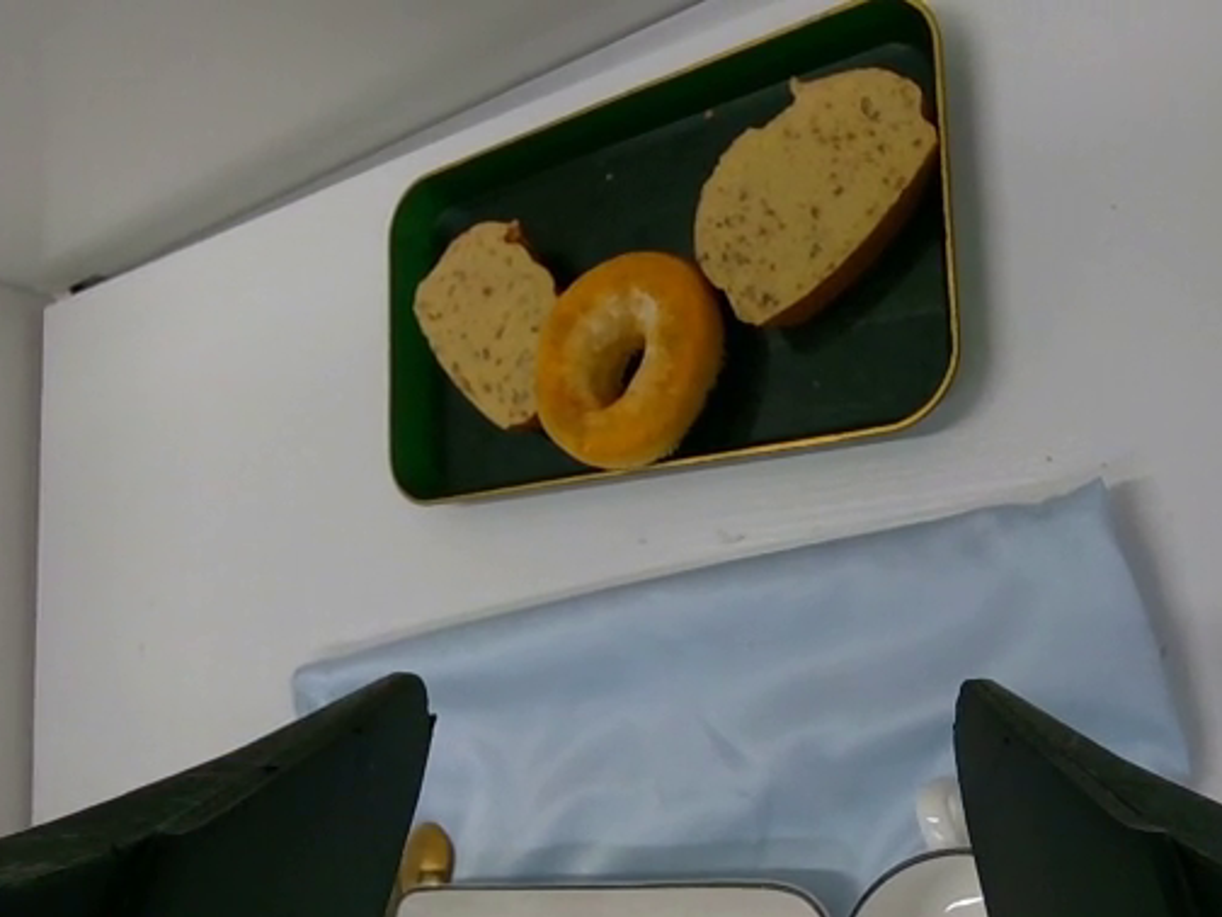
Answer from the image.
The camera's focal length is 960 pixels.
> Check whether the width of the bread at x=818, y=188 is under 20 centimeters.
yes
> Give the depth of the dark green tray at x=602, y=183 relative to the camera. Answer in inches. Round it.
19 inches
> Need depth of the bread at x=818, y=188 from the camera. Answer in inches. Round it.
15 inches
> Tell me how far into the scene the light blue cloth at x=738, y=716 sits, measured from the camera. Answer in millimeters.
413 millimeters
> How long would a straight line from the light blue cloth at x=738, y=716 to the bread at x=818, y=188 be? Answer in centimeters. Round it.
22 centimeters
